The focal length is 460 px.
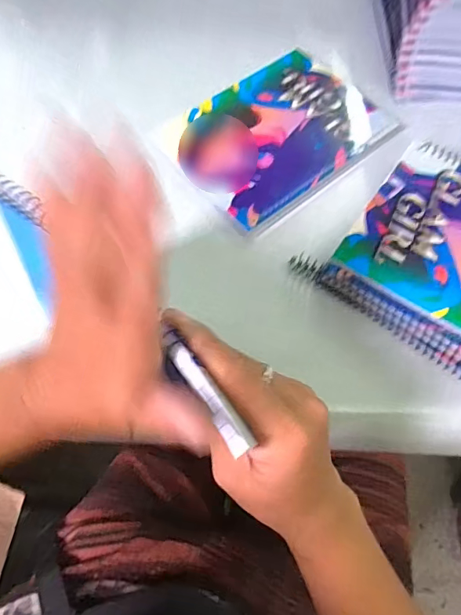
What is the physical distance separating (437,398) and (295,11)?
1.550 feet

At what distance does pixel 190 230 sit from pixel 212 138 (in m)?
0.11

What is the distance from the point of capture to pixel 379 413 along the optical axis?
13.75 inches

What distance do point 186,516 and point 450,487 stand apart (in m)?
0.86

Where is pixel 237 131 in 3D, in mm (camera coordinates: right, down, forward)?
(6, -170, 447)

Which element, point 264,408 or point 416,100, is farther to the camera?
point 416,100

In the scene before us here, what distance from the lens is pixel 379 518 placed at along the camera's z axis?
0.46 m

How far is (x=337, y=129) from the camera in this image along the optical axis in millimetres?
449

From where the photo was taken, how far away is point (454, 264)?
354 millimetres

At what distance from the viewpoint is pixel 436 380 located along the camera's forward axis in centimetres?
34.7

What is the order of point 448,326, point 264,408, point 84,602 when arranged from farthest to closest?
point 84,602, point 448,326, point 264,408

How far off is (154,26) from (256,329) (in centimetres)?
39.2

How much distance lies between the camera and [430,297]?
343 mm

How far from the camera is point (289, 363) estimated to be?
1.193ft

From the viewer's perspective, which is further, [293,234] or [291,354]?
[293,234]

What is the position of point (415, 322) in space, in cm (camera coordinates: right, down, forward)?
(13.7, 1.1, 34.2)

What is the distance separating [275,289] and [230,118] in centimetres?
18.6

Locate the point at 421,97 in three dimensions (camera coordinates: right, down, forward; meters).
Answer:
(0.196, -0.215, 0.473)

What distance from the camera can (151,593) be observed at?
381 mm

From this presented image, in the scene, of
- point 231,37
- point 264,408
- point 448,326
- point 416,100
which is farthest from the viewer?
point 231,37

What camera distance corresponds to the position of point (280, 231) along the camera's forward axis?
1.336 feet

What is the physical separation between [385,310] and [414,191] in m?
0.11

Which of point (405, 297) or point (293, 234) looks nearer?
point (405, 297)
